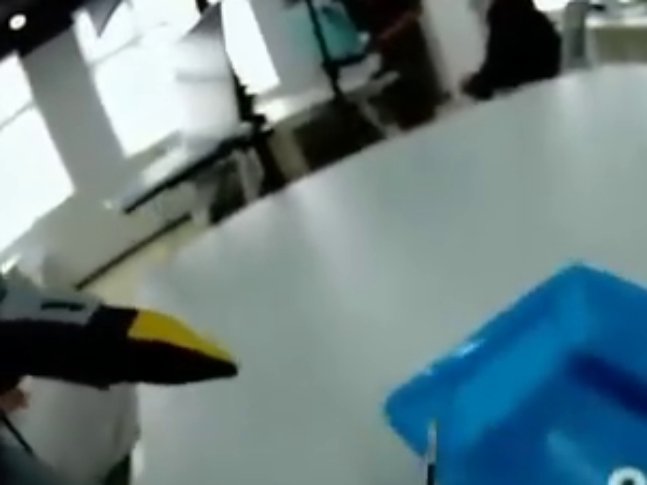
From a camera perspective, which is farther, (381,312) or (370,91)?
(370,91)

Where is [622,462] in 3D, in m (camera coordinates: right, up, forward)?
(0.123, -0.091, 0.144)

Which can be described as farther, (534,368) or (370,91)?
(370,91)

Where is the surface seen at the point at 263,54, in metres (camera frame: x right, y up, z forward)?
(-0.592, 1.682, 3.826)

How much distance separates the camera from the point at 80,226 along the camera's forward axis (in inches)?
149.69

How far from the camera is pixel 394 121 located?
2.385m

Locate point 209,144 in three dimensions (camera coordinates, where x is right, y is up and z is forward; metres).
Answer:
(-0.216, 0.185, 0.824)

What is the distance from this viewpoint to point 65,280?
3.868m

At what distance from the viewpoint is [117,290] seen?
10.836ft

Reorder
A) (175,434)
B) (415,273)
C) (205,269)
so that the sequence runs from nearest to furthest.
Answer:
(175,434)
(415,273)
(205,269)

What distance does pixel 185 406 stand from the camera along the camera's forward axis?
323 mm

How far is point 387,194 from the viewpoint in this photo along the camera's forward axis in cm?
55.1

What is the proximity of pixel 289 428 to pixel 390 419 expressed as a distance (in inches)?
4.48

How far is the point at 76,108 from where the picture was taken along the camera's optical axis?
3532mm

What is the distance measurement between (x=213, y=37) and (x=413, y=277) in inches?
24.71

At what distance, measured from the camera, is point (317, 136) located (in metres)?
2.608

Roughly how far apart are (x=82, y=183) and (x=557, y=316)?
426.5cm

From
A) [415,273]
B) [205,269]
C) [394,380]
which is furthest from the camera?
[205,269]

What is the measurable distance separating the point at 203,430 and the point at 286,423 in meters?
0.070

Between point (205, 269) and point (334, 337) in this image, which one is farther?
point (205, 269)

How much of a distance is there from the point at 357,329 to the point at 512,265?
4.89 inches

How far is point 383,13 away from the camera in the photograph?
2276mm

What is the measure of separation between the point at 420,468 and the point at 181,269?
495mm
